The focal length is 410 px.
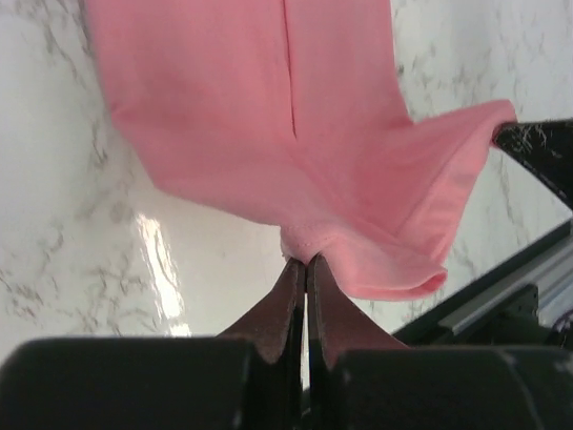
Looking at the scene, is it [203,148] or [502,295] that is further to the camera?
[502,295]

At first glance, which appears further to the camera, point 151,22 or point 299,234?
point 151,22

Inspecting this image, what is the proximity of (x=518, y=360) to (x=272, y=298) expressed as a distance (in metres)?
0.075

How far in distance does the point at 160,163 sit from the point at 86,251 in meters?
0.060

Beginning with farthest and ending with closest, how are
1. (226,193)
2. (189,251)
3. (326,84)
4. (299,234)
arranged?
(326,84)
(189,251)
(226,193)
(299,234)

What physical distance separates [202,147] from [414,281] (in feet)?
0.451

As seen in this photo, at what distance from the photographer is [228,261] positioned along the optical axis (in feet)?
0.882

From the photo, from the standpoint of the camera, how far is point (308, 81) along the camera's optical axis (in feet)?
0.921

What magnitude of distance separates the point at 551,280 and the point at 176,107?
21.77 inches

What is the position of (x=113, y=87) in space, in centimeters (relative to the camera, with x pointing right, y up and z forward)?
(-9.0, 6.6, 21.8)

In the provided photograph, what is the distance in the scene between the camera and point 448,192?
22.9 centimetres

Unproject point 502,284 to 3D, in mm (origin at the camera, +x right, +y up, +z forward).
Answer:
(256, -83, 474)

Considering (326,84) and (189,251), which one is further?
(326,84)

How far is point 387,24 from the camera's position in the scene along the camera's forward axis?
318 mm

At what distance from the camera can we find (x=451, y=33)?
14.69 inches

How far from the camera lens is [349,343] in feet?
0.243

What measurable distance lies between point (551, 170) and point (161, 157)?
21.1 cm

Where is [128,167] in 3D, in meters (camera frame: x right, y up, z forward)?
(-0.086, 0.026, 0.229)

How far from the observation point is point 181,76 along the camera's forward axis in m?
0.235

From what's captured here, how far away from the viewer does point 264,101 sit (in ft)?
0.866

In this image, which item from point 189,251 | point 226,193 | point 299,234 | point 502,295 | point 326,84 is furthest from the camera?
point 502,295

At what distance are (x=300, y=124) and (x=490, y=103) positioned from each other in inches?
4.71

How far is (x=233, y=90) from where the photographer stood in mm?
252
